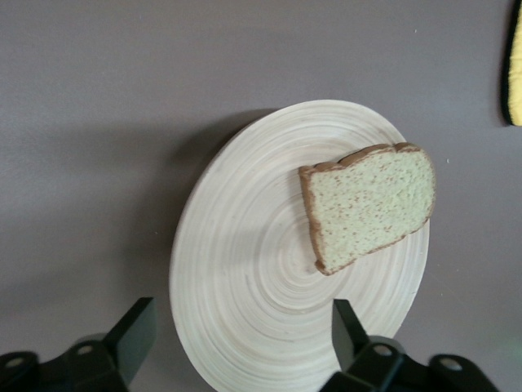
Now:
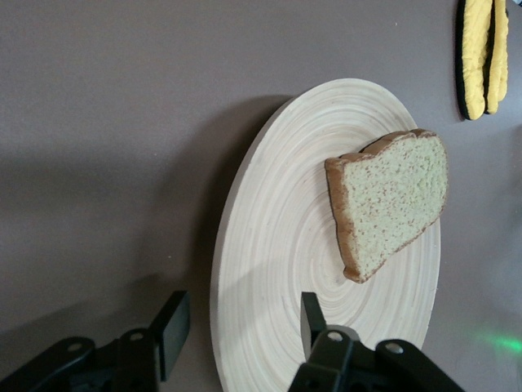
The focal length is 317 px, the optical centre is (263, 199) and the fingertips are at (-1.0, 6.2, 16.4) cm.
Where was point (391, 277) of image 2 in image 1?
[369, 274]
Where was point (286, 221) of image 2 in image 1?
[254, 216]
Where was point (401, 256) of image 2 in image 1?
[383, 257]
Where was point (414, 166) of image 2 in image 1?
[393, 178]
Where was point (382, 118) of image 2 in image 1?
[363, 131]
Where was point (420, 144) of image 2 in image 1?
[400, 158]
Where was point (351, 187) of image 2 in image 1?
[319, 193]
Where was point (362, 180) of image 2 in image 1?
[331, 188]
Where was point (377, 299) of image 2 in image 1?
[350, 292]
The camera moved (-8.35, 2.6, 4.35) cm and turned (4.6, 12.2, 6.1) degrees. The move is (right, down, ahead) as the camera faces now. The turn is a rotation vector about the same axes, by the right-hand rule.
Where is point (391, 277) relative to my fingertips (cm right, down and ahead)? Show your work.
Same point in image 1: (369, 274)
Lens distortion: small
Without the rotation = (369, 274) rotated by (-4.6, -12.2, -6.1) degrees = (308, 289)
Disparity in x = 308 - 391 = -83 px
Pixels from centre = 308 - 263 = 45 px
Depth = (focal length * move right - pixels from centre * move ahead) / disparity = (317 * (-8.35) - 45 * 4.35) / (-83) = (-2646.95 - 195.75) / (-83) = -2842.7 / (-83) = 34.2 cm
Right of the camera = (x - centre x) * depth / focal length = (391 - 263) * 34.2 / 317 = 13.8 cm
Down from the camera = (y - centre y) * depth / focal length = (277 - 199) * 34.2 / 317 = 8.4 cm
Offset = (right, down, depth) - fingertips = (13.8, 8.4, 34.2) - (-1.0, 6.2, 16.4) = (14.8, 2.2, 17.8) cm
If I closed now, would that point be between the fingertips? no
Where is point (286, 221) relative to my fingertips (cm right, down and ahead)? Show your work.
Same point in image 1: (254, 216)
Lens distortion: small
Without the rotation = (254, 216) rotated by (-4.6, -12.2, -6.1) degrees = (188, 247)
Disparity in x = 188 - 286 = -98 px
Pixels from centre = 188 - 263 = -75 px
Depth = (focal length * move right - pixels from centre * move ahead) / disparity = (317 * (-8.35) - (-75) * 4.35) / (-98) = (-2646.95 - (-326.25)) / (-98) = -2320.7 / (-98) = 23.7 cm
Right of the camera = (x - centre x) * depth / focal length = (286 - 263) * 23.7 / 317 = 1.7 cm
Down from the camera = (y - centre y) * depth / focal length = (221 - 199) * 23.7 / 317 = 1.6 cm
Offset = (right, down, depth) - fingertips = (1.7, 1.6, 23.7) - (-1.0, 6.2, 16.4) = (2.7, -4.6, 7.3) cm
If I closed now, would that point be between the fingertips? no
